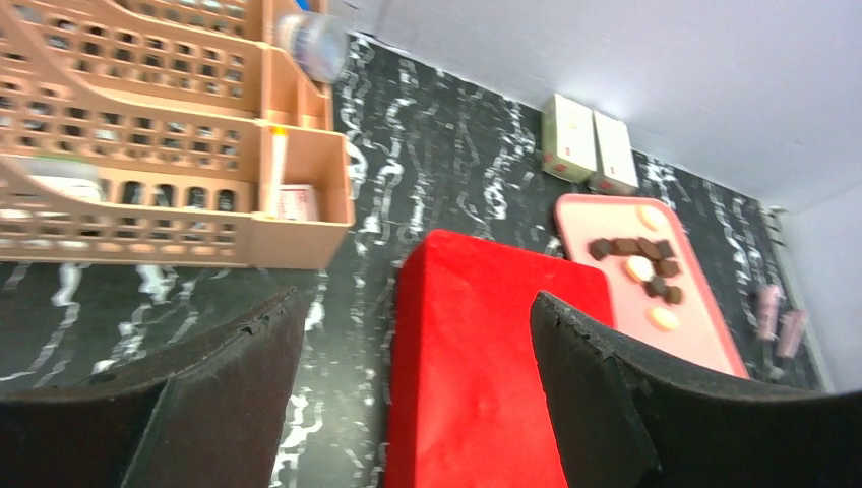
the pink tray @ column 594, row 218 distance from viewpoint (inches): 22.3
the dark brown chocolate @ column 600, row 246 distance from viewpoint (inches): 20.8
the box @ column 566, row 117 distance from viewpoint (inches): 22.8
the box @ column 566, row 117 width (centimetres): 6.8
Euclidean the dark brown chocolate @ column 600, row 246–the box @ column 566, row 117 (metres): 0.180
